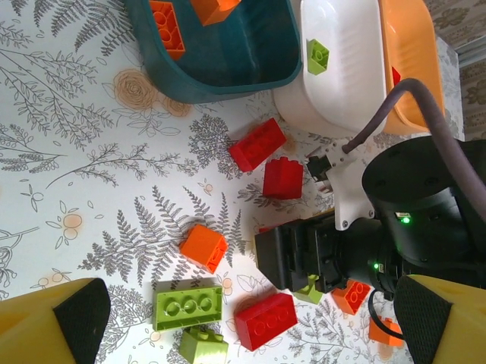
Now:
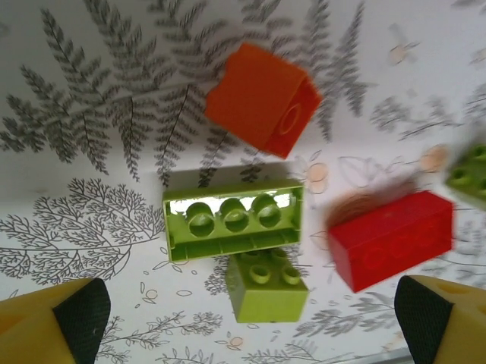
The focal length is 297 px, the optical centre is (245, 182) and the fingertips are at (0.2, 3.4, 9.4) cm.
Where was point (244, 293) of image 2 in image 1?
[197, 344]
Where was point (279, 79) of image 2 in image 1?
[211, 238]
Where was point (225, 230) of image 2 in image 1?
[184, 312]
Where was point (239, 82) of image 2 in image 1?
[195, 239]
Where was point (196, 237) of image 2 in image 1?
[169, 316]
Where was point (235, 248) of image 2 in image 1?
[188, 323]
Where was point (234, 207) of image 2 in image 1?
[188, 299]
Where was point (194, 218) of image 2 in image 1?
[169, 305]
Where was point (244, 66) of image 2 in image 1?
[197, 233]
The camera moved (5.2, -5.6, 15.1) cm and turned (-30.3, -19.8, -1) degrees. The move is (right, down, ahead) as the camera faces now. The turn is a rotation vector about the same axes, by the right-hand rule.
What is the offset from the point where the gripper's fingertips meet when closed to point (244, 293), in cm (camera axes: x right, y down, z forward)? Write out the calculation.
Match in image 1: (197, 344)
Lens distortion: small
With the camera's turn undone = (197, 344) rotated by (30.3, 19.8, 1) degrees = (301, 172)
Disparity in y = 172 - 293 = -121 px
Pixels from centre = 172 - 182 = -10 px
Depth = (focal length · move down - pixels from centre · move ahead) / disparity = (297 · (-5.6) - (-10) · 15.1) / (-121) = (-1663.2 - (-151)) / (-121) = -1512.2 / (-121) = 12.5 cm
Right of the camera = (x - centre x) · depth / focal length = (244 - 245) · 12.5 / 297 = 0.0 cm
Down from the camera = (y - centre y) · depth / focal length = (293 - 182) · 12.5 / 297 = 4.7 cm
Offset = (right, down, depth) - fingertips = (0.0, 4.7, 12.5) - (0.2, 3.4, 9.4) = (-0.2, 1.3, 3.1) cm
Is that point where the fingertips would close? no
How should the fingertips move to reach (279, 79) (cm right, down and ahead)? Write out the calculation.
Match in image 1: (211, 238)
Lens distortion: small
With the camera's turn undone = (211, 238) rotated by (30.3, 19.8, 1) degrees = (319, 74)
Disparity in x = 319 - 279 = 40 px
Pixels from centre = 319 - 245 = 74 px
Depth = (focal length · move right - pixels from centre · move ahead) / disparity = (297 · 5.2 - 74 · 15.1) / 40 = (1544.4 - 1117.4) / 40 = 427 / 40 = 10.7 cm
Right of the camera = (x - centre x) · depth / focal length = (279 - 245) · 10.7 / 297 = 1.2 cm
Down from the camera = (y - centre y) · depth / focal length = (79 - 182) · 10.7 / 297 = -3.7 cm
Offset = (right, down, depth) - fingertips = (1.2, -3.7, 10.7) - (0.2, 3.4, 9.4) = (1.0, -7.1, 1.3) cm
Is that point where the fingertips would close? no
